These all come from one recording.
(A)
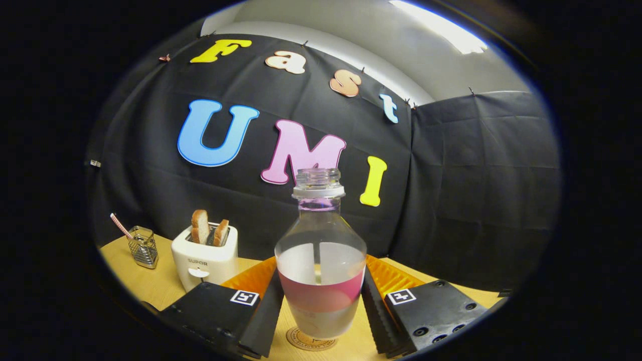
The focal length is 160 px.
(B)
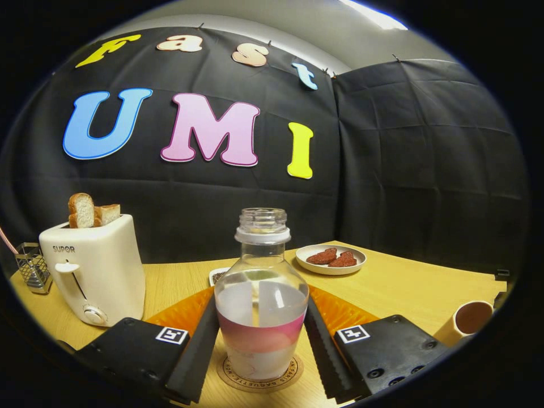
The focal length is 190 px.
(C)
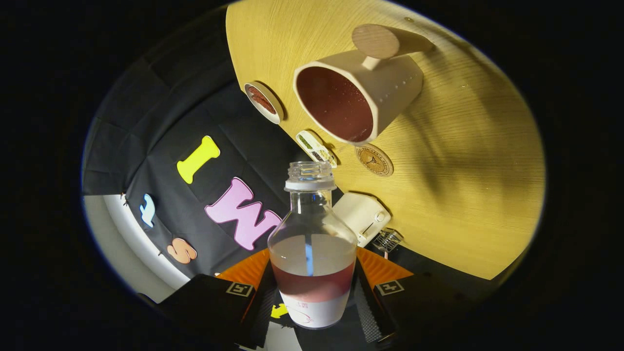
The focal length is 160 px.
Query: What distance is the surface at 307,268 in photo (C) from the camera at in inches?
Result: 3.4 inches
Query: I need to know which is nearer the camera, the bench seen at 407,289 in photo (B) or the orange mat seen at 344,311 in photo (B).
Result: the orange mat
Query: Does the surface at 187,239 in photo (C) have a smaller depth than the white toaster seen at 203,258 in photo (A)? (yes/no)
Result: no
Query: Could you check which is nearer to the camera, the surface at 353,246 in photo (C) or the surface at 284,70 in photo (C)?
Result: the surface at 353,246 in photo (C)
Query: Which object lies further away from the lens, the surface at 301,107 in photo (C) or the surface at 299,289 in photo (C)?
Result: the surface at 301,107 in photo (C)
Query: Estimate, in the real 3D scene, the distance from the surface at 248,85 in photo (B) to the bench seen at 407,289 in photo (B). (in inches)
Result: 37.5 inches
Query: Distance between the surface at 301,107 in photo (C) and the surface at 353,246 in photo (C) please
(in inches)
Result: 17.1 inches
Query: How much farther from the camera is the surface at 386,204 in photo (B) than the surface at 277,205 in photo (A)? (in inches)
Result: 9.6 inches
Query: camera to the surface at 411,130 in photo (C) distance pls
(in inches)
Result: 8.1 inches
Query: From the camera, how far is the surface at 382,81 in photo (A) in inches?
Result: 40.4 inches
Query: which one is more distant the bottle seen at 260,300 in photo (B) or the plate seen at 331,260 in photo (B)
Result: the plate
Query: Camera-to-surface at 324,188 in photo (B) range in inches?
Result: 36.9 inches
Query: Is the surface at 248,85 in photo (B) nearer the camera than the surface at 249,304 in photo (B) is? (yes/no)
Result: no
